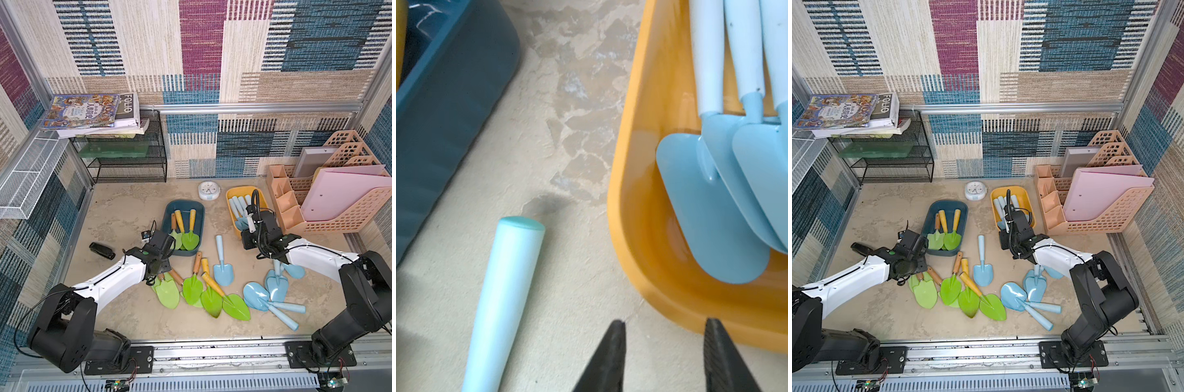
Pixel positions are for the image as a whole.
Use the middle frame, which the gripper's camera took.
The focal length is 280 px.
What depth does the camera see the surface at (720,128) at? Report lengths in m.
0.158
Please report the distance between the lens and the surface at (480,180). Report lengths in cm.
22.7
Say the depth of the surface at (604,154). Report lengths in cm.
20.2
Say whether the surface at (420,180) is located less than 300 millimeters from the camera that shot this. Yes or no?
Yes.
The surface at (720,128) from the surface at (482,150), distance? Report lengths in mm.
174
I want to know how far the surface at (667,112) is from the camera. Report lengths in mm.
173
